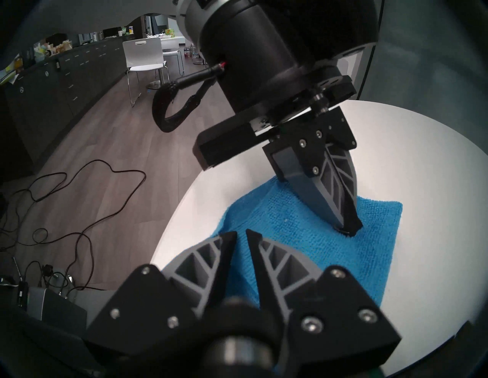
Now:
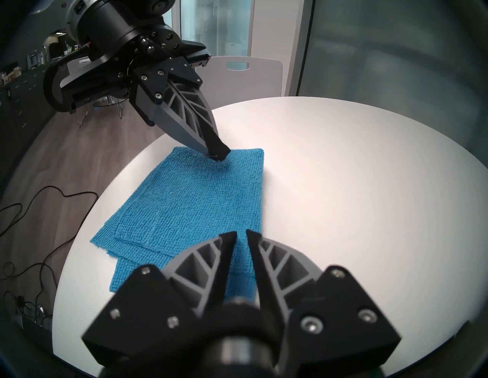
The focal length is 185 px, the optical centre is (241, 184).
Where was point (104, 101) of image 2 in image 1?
[157, 84]
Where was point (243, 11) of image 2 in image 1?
hidden
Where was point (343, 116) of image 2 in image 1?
[416, 129]
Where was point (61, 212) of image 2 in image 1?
[108, 187]
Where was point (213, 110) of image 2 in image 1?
hidden
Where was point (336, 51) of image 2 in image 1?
[402, 56]
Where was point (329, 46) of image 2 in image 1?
[394, 49]
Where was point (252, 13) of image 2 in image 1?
hidden
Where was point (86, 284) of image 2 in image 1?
hidden
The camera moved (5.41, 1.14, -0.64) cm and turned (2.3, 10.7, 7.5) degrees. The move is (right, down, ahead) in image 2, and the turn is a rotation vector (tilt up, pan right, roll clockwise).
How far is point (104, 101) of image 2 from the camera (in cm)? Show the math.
Match in image 1: (157, 84)
Lens distortion: too large to triangulate
Depth by eye ≈ 271.0 cm
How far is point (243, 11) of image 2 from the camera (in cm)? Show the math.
Match in image 1: hidden, so can't triangulate
Depth by eye ≈ 141.0 cm
